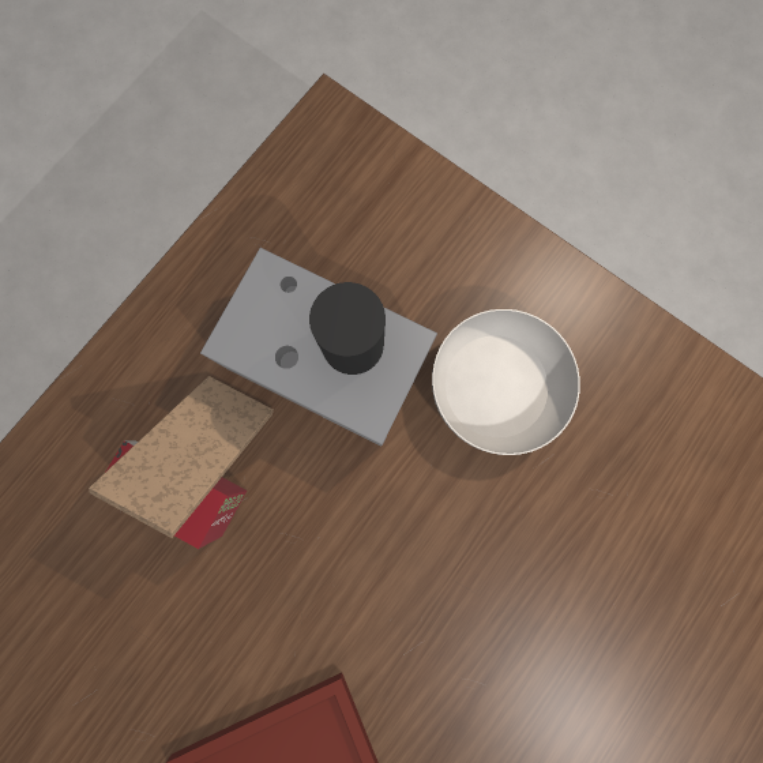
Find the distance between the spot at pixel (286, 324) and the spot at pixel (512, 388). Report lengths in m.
0.18

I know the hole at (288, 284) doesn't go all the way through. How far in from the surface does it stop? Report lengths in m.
0.02

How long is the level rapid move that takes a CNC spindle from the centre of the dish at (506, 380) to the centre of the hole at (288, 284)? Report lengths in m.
0.17

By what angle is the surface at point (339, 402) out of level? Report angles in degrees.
0

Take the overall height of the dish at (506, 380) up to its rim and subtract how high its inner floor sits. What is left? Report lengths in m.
0.03

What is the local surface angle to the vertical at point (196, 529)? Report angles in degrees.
90

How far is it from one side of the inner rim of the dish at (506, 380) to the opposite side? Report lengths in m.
0.11

